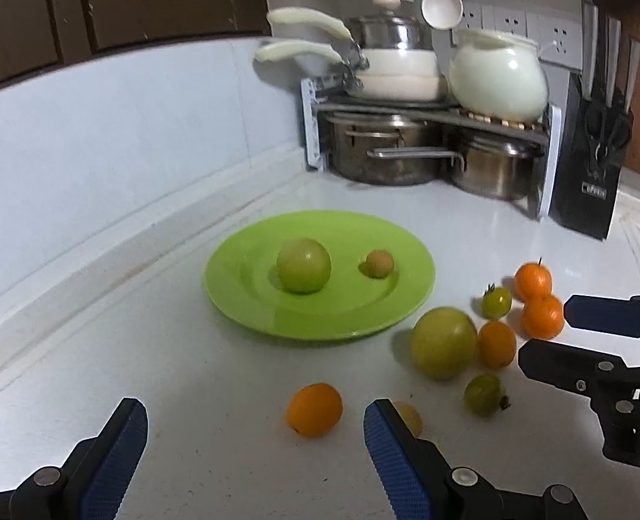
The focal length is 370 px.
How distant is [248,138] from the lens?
518 millimetres

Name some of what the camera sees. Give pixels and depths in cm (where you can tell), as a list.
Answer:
- large yellow-green fruit [444, 342]: 22.8 cm
- knife block [586, 167]
- pot rack [430, 114]: 48.4 cm
- green apple [302, 264]: 31.4 cm
- green plate [236, 286]: 32.8 cm
- small brown fruit [378, 264]: 33.7 cm

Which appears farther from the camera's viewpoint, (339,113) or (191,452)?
(339,113)

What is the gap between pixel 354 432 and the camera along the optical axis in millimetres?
213

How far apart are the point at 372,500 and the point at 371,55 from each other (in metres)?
0.56

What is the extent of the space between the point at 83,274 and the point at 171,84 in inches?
9.63

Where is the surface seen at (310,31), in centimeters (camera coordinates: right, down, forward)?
(0.1, -40.9, 56.4)

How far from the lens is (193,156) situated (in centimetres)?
43.7

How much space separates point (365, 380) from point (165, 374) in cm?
15.3

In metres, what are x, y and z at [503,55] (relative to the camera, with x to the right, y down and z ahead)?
(0.256, -0.276, 0.389)

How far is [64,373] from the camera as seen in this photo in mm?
249

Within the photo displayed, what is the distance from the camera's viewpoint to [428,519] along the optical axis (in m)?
0.06

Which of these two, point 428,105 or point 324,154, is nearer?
point 428,105

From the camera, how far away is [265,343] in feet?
0.93

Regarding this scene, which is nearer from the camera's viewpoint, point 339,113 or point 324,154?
point 339,113

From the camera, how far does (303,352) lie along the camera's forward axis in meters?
0.28

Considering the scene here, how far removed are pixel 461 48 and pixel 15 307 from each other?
24.92 inches

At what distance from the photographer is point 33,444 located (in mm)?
183
